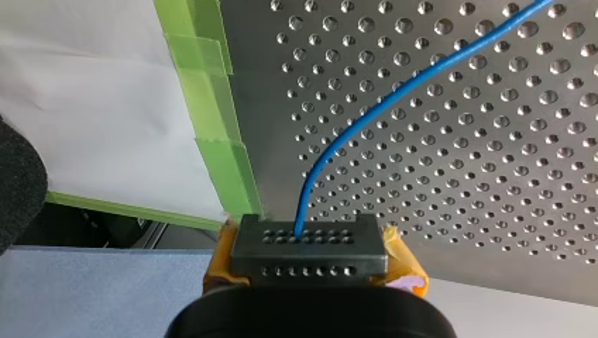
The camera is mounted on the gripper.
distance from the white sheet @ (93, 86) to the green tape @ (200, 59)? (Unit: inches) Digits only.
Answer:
4.6
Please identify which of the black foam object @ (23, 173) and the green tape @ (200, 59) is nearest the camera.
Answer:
green tape
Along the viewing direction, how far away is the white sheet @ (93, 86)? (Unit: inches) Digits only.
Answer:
13.5
